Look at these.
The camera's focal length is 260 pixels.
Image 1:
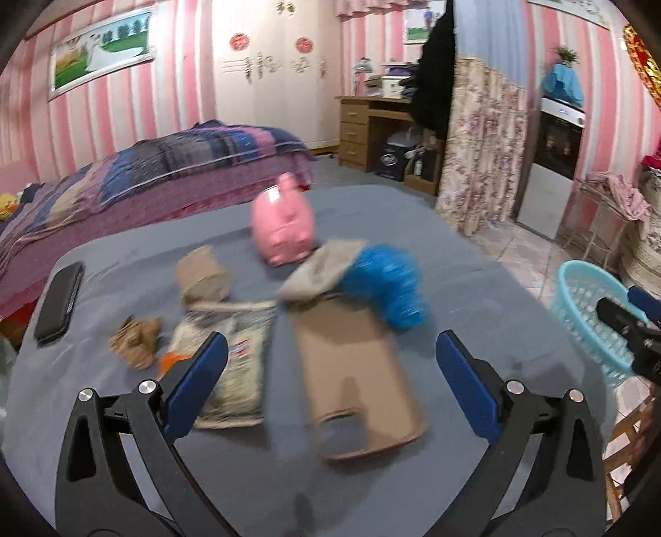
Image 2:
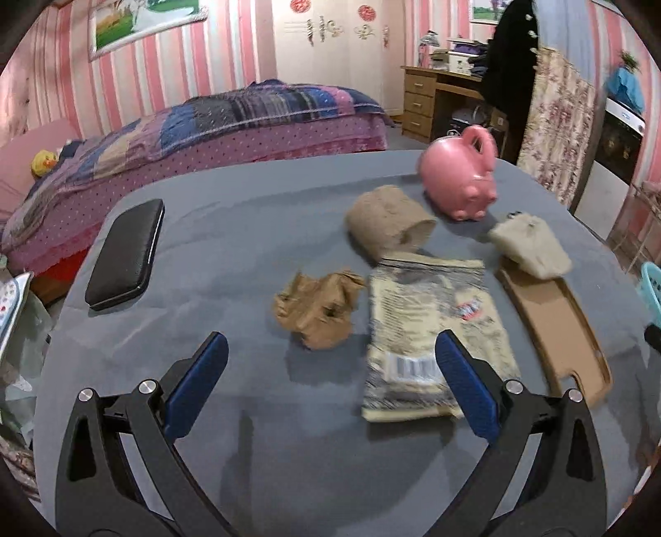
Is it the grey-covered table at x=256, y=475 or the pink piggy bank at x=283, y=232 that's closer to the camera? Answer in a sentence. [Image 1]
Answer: The grey-covered table is closer.
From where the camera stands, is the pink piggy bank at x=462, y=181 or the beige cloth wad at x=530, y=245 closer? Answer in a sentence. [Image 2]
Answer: The beige cloth wad sits closer.
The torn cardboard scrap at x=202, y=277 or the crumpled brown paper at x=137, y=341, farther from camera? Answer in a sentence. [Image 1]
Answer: The torn cardboard scrap is deeper.
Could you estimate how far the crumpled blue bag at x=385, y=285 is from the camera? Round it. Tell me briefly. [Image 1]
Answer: About 21 centimeters.
